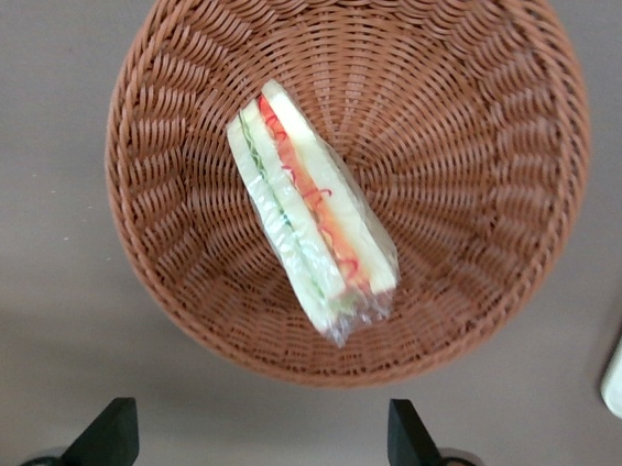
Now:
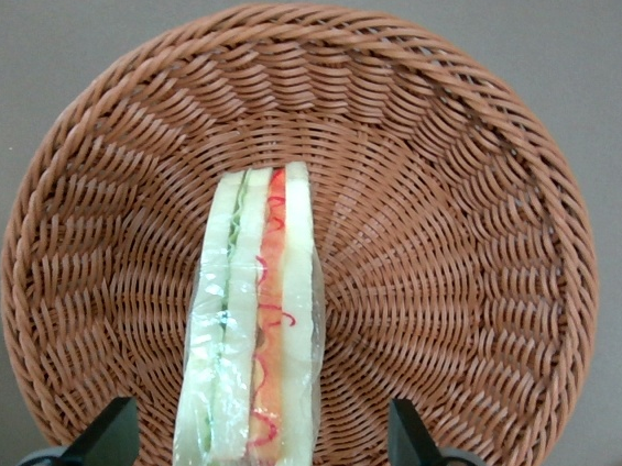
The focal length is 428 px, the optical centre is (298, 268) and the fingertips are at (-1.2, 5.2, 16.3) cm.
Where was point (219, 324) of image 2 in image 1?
[285, 224]
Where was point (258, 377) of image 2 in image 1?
[328, 240]
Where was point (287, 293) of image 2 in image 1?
[315, 176]
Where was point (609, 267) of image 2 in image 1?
out of view
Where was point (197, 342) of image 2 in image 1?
[278, 243]
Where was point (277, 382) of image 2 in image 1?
[340, 234]
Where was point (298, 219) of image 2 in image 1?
[292, 122]
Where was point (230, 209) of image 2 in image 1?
[246, 147]
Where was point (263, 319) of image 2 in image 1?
[310, 203]
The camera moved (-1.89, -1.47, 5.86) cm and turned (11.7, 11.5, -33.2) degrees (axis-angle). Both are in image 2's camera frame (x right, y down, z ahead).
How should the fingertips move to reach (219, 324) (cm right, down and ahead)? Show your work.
In image 1: (285, 224)
Lens distortion: small
With the camera's turn undone = (285, 224) rotated by (-11.7, -11.5, 33.2) degrees = (204, 282)
Shift in y = 282 - 324 = -42 px
Pixels from centre = 282 - 268 = 14 px
Depth = (focal length * move down - pixels from centre * move ahead) / shift = (428 * (-1.47) - 14 * 5.86) / (-42) = (-629.16 - 82.04) / (-42) = -711.2 / (-42) = 16.9 cm
Right of the camera = (x - centre x) * depth / focal length = (219 - 298) * 16.9 / 428 = -3.1 cm
Down from the camera = (y - centre y) * depth / focal length = (324 - 268) * 16.9 / 428 = 2.2 cm
Offset = (right, down, depth) - fingertips = (-3.1, 2.2, 16.9) - (-1.2, 5.2, 16.3) = (-1.9, -3.0, 0.6) cm
Between the fingers? no
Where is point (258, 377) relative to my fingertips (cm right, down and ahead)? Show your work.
In image 1: (328, 240)
Lens distortion: small
With the camera's turn undone = (328, 240) rotated by (-11.7, -11.5, 33.2) degrees = (232, 320)
Shift in y = 320 - 377 = -57 px
Pixels from centre = 320 - 268 = 52 px
Depth = (focal length * move down - pixels from centre * move ahead) / shift = (428 * (-1.47) - 52 * 5.86) / (-57) = (-629.16 - 304.72) / (-57) = -933.88 / (-57) = 16.4 cm
Right of the camera = (x - centre x) * depth / focal length = (258 - 298) * 16.4 / 428 = -1.5 cm
Down from the camera = (y - centre y) * depth / focal length = (377 - 268) * 16.4 / 428 = 4.2 cm
Offset = (right, down, depth) - fingertips = (-1.5, 4.2, 16.4) - (-1.2, 5.2, 16.3) = (-0.3, -1.0, 0.1) cm
Between the fingers? maybe
